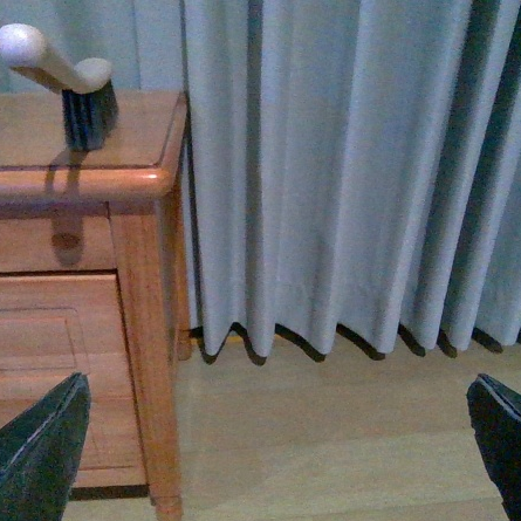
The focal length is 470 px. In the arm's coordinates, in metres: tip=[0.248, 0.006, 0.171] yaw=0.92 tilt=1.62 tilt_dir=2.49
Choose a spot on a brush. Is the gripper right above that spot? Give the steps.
Brush: pixel (82, 84)
Spot straight below the gripper: below the image
Gap right in the image ≈ -0.137 m
Gap up in the image ≈ 0.343 m
Image right, in the arm's axes = (cos(yaw), sin(yaw)) = (cos(0.92), sin(0.92)) = (0.606, 0.796)
Image up, in the arm's axes = (-sin(yaw), cos(yaw)) = (-0.796, 0.606)
Move = gap right × image right + gap up × image up = -0.137 × (0.606, 0.796) + 0.343 × (-0.796, 0.606) = (-0.356, 0.099) m
New position = tip + move = (0.248, 0.006) + (-0.356, 0.099) = (-0.108, 0.105) m
Distance to move = √((-0.356)² + 0.099²) = 0.370 m
Lined up (within 0.02 m)? 0.370 ≥ 0.02, so no
